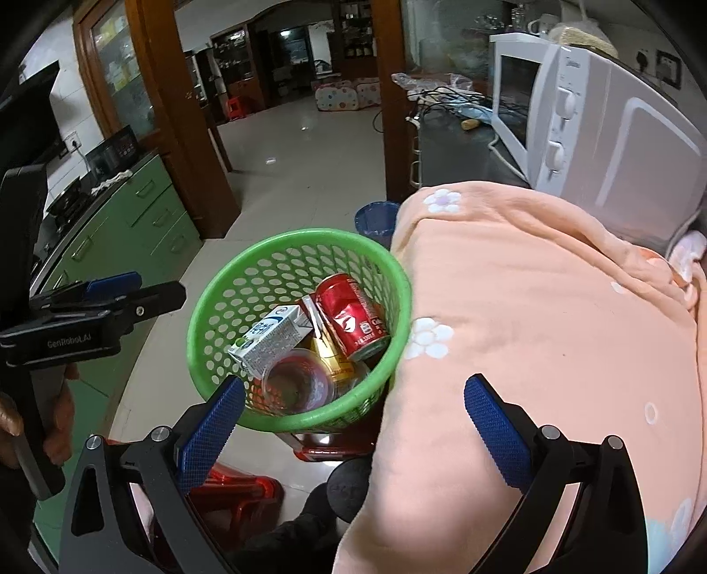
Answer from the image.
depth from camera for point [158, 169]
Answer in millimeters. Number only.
1060
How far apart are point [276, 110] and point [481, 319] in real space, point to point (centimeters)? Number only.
507.8
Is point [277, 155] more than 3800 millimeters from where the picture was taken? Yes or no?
no
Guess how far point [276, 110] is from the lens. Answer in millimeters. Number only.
3752
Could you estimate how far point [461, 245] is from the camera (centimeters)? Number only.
27.0
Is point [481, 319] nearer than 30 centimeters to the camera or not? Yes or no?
yes
